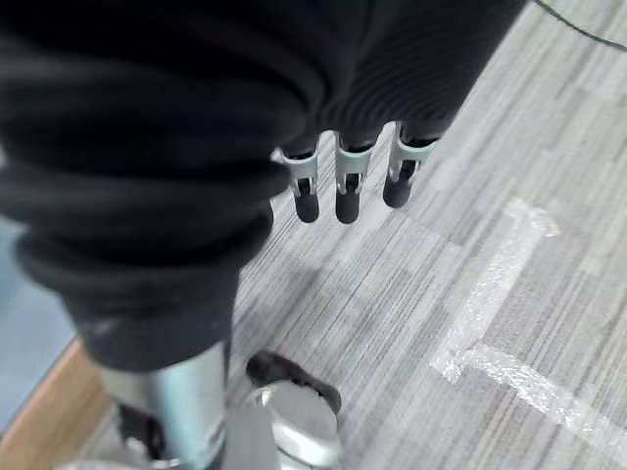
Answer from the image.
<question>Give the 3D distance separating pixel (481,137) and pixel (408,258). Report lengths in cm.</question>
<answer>25.3 centimetres or so.</answer>
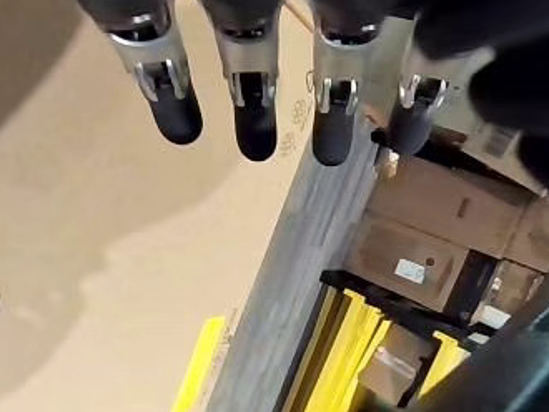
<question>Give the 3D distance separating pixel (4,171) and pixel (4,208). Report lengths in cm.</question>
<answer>1.7 centimetres or so.</answer>
